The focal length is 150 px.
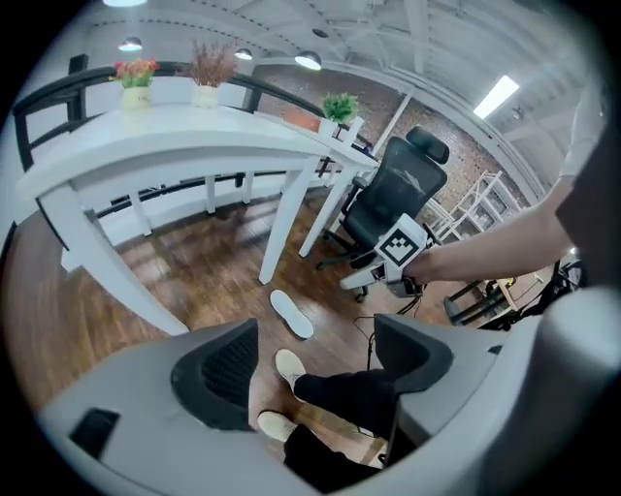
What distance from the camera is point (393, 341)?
0.218ft

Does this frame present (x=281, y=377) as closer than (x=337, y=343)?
Yes

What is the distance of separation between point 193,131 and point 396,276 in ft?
1.296

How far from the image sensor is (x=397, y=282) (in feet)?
0.843

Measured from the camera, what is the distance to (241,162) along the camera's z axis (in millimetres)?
231

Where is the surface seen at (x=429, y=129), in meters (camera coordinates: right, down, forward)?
(2.556, -2.516, 2.171)

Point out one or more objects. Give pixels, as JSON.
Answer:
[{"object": "bare forearm", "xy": [505, 241]}]

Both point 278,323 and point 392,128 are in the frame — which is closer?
point 278,323

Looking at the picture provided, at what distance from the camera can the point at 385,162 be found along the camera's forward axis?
953 mm

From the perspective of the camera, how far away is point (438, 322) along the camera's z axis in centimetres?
119.4

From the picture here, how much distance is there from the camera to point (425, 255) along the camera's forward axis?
238mm

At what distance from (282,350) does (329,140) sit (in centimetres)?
113.0

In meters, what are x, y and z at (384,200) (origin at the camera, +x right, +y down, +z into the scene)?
(0.566, -0.346, 1.050)

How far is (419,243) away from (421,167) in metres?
1.089

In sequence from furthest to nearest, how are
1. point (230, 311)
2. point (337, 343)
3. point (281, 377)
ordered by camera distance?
point (337, 343), point (230, 311), point (281, 377)

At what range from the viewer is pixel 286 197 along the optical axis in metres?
0.476

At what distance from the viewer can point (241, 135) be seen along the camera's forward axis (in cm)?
18.7

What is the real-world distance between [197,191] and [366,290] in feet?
5.175
